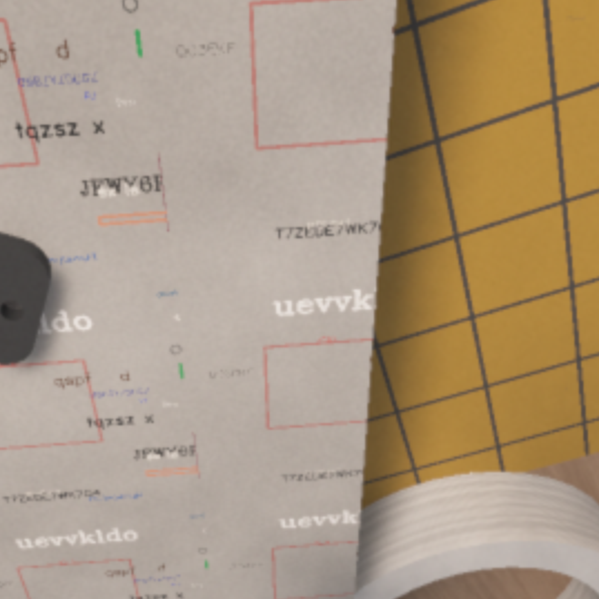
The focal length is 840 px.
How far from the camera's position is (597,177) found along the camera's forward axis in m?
0.181

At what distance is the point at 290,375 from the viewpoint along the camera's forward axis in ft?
0.524

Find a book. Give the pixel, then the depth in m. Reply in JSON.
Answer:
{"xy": [61, 107], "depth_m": 0.126}

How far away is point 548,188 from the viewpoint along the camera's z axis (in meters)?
0.182

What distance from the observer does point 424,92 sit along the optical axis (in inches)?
6.57

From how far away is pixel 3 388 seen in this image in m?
0.154

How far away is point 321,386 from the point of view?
6.38 inches

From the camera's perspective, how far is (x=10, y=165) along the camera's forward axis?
130 millimetres
